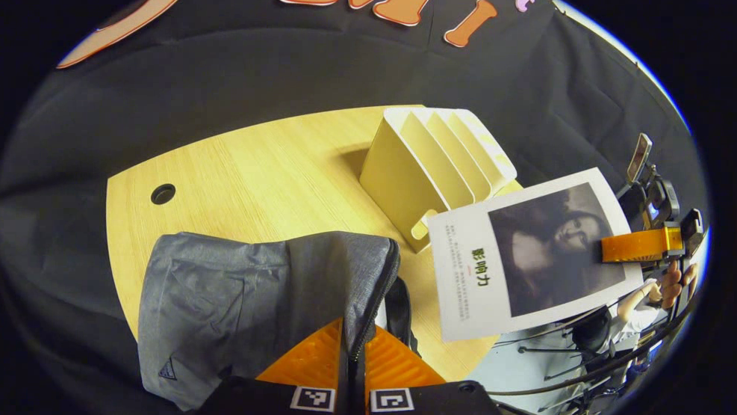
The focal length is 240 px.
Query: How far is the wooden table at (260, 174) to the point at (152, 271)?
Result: Looks like 12.5 inches.
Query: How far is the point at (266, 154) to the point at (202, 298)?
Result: Looks like 15.6 inches.
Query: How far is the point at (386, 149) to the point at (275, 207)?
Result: Looks like 9.7 inches.
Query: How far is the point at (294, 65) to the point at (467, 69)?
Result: Looks like 28.7 inches.
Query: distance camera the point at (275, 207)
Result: Estimated at 17.3 inches.
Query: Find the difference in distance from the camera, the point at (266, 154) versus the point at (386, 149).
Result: Around 3.3 inches, I think.
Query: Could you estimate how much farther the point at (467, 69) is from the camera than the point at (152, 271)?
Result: Roughly 21.4 inches farther from the camera.
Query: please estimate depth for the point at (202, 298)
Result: Close to 10.1 inches.
